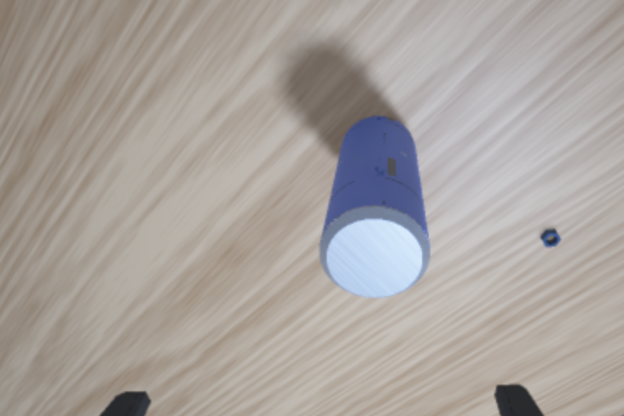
Along the camera's viewing axis, the can near 376,212 is 19 cm out.
Along the camera's viewing axis, the nut near 549,234 is 34 cm out.
Along the camera's viewing axis, pixel 445,254 is 37 cm out.
Along the camera's viewing axis, pixel 370,252 is 20 cm out.
Along the camera's viewing axis, pixel 598,143 is 31 cm out.
To reach the nut near 549,234, the hand has to go right.
Relative to my fingers, the can near 376,212 is on my right.
The side of the gripper that pixel 370,252 is on is the right.
